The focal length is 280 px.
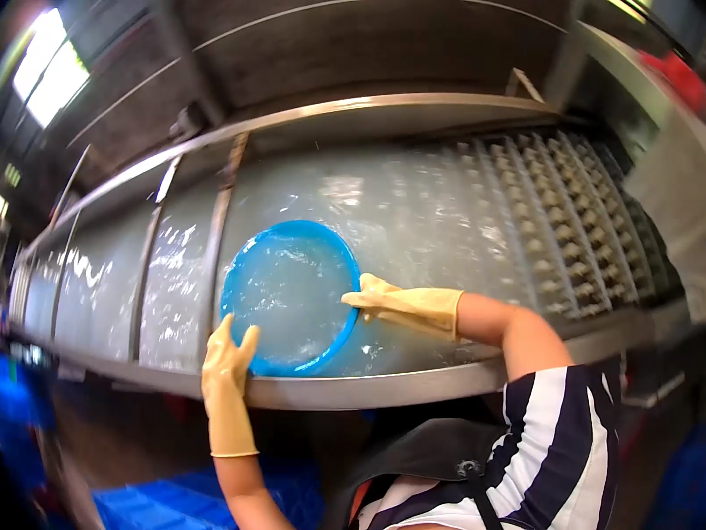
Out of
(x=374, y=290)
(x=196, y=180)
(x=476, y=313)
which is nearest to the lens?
(x=476, y=313)

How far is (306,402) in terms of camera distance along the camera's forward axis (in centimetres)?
41.9

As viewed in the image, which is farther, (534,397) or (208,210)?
(208,210)

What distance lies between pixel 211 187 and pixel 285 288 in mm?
457

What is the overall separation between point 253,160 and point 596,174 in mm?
1129

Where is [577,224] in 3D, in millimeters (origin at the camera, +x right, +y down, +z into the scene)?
(592, -113, 543)

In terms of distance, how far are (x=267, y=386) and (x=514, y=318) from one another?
41.7 cm

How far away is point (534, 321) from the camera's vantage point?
300 mm

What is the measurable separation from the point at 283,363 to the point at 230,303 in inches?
8.34

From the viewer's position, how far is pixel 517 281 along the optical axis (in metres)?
0.551

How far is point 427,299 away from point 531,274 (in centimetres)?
32.7

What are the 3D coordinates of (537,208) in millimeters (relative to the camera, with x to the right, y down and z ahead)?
(486, -152, 595)

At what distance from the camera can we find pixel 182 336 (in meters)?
0.656

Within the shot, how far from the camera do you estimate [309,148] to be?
800 millimetres

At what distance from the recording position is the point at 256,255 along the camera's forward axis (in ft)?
2.182

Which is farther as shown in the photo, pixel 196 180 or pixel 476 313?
pixel 196 180

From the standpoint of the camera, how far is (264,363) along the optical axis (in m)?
0.582

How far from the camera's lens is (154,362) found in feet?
2.040

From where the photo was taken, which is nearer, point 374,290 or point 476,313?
point 476,313

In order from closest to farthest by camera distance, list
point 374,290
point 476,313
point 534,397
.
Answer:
point 534,397, point 476,313, point 374,290

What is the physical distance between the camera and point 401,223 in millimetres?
643

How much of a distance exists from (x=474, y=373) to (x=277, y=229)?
55.3 cm

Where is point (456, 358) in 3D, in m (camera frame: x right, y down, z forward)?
(0.208, 0.191, 0.508)
